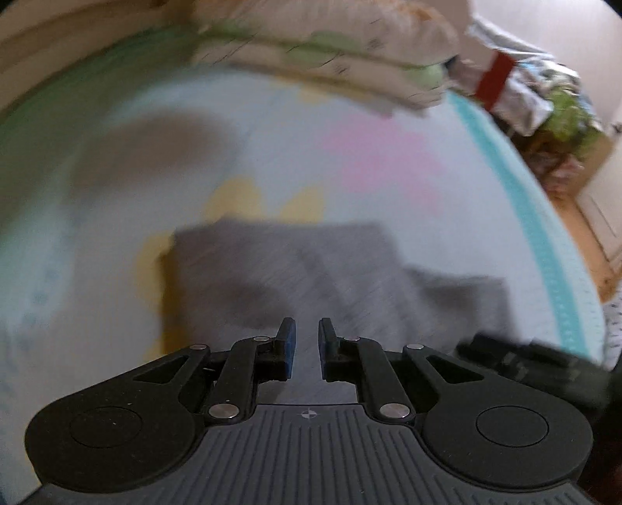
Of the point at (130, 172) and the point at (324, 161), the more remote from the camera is the point at (324, 161).
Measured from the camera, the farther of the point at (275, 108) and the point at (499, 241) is the point at (275, 108).
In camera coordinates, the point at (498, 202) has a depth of 45.7 centimetres.
